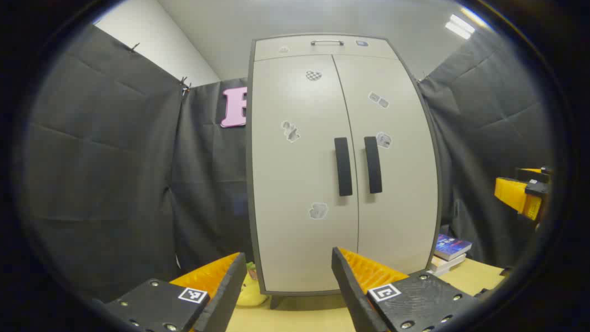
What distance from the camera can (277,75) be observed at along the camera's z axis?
0.502m

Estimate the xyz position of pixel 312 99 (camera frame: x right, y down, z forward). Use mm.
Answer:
(52, -219, 479)

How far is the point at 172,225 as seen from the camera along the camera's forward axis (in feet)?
2.875

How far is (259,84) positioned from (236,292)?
57.7 cm

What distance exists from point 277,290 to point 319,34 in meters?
1.058

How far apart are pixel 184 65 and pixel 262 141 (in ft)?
6.740

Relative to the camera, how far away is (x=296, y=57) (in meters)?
0.510

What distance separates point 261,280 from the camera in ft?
1.406

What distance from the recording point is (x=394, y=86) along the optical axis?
0.465 meters

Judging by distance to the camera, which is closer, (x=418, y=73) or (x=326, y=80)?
(x=326, y=80)

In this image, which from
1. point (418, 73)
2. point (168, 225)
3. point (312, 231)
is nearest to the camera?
point (312, 231)

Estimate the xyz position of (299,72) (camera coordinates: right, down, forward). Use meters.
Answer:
(0.020, -0.340, 0.498)

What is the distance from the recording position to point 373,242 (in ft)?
1.375

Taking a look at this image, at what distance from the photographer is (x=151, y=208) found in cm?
73.4

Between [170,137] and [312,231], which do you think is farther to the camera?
[170,137]

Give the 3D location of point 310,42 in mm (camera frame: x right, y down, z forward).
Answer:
(67, -532, 520)

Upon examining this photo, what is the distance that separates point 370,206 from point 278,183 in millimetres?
254

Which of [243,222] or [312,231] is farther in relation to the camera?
[243,222]

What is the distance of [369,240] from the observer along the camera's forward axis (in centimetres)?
42.1

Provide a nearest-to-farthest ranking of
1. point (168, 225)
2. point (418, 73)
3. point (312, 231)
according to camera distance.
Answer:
point (312, 231)
point (168, 225)
point (418, 73)

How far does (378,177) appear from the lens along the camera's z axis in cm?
41.2

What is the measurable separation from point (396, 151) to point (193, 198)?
3.635ft

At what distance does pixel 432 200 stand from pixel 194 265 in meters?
1.384
